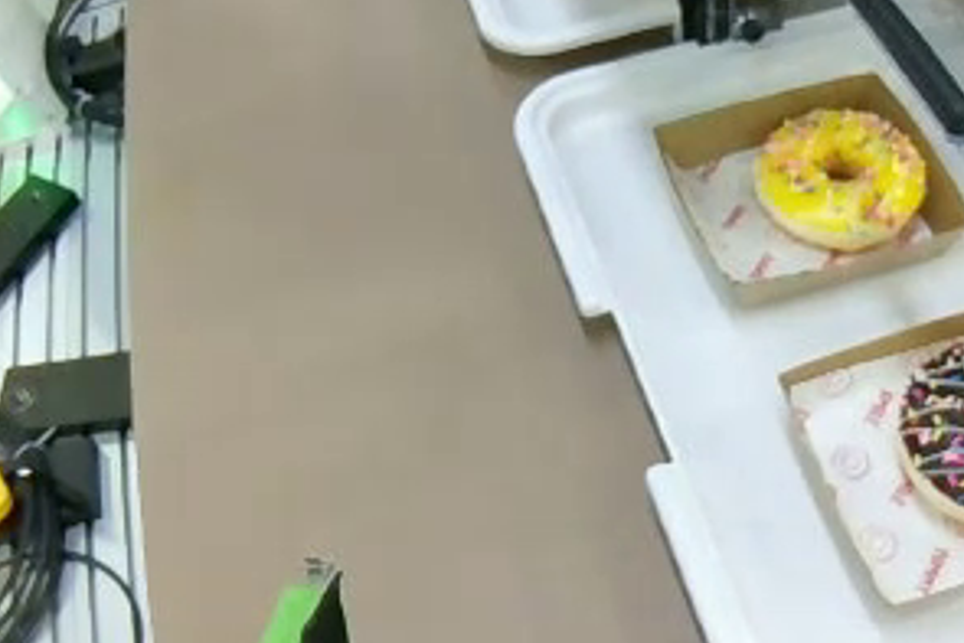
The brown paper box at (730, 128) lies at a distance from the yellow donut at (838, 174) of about 7.2 centimetres.
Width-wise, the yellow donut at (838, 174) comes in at 9.4 centimetres.
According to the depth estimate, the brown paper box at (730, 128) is 68.6 centimetres from the camera.
